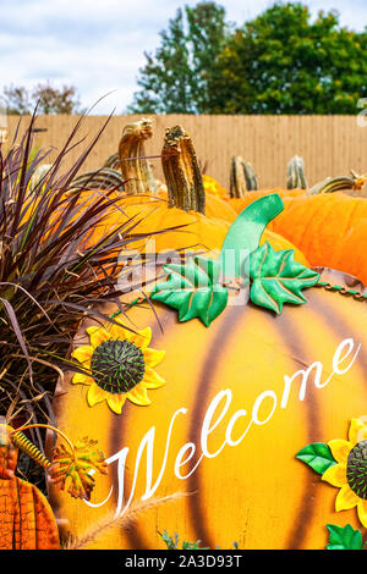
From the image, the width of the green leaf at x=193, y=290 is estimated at 0.1 m.
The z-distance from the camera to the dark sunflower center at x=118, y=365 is 1.4 m.
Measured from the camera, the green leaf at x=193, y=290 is 1.5 m away.
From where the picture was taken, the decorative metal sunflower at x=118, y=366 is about 1.4 m away.
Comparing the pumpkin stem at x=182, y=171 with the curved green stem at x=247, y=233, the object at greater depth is the pumpkin stem.
